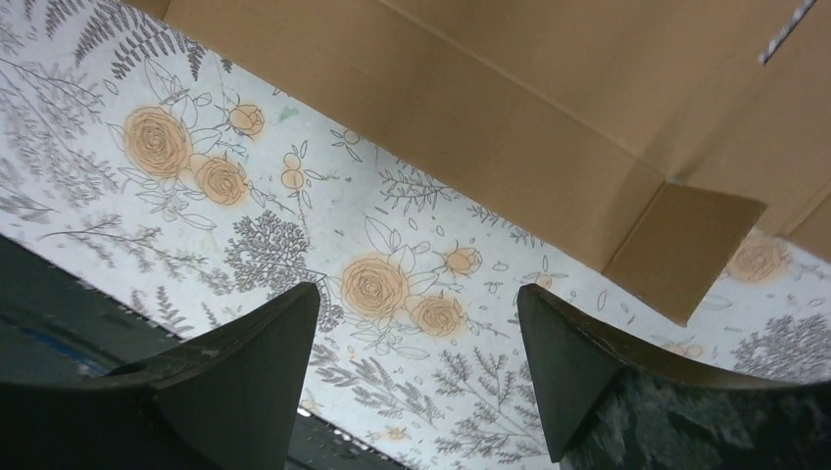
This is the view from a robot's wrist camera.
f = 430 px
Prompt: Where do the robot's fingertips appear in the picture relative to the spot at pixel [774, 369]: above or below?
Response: Above.

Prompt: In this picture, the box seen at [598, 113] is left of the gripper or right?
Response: Right.

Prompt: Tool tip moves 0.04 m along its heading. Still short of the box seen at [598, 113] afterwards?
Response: Yes.

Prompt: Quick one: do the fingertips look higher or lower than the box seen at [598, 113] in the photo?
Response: Lower.

